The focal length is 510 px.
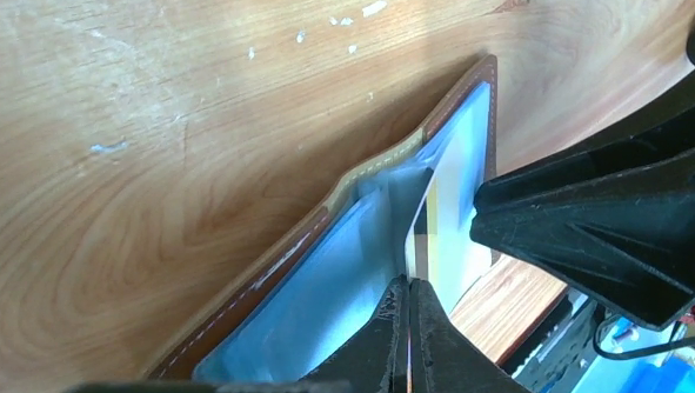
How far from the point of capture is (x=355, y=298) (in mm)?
160

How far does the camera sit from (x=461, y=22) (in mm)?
175

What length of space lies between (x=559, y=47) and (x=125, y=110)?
19.0cm

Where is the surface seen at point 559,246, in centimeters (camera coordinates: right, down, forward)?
(7.7, 1.8, 17.5)

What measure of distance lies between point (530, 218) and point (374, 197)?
0.193 feet

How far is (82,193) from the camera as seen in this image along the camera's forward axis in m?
0.111

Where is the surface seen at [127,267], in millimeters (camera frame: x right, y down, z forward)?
(-49, 16, 122)

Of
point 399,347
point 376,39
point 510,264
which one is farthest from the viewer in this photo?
point 510,264

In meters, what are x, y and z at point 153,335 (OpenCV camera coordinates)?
(-0.048, 0.035, 0.131)

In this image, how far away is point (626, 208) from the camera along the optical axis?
15.5 centimetres

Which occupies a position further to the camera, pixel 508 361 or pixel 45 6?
pixel 508 361

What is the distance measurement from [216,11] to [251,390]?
4.01 inches

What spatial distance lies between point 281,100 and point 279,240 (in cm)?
3.9

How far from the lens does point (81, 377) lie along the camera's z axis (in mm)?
122

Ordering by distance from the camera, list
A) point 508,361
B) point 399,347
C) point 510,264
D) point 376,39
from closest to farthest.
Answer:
point 399,347, point 376,39, point 510,264, point 508,361

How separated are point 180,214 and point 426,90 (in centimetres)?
9.0

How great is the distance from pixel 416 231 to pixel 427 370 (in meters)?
0.091

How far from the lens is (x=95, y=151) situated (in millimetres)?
110

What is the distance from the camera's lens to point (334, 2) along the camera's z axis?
0.138 m

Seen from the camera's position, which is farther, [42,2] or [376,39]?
[376,39]

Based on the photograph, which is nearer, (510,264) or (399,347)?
(399,347)

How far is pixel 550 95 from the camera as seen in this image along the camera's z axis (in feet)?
0.771

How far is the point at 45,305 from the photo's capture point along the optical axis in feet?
0.368
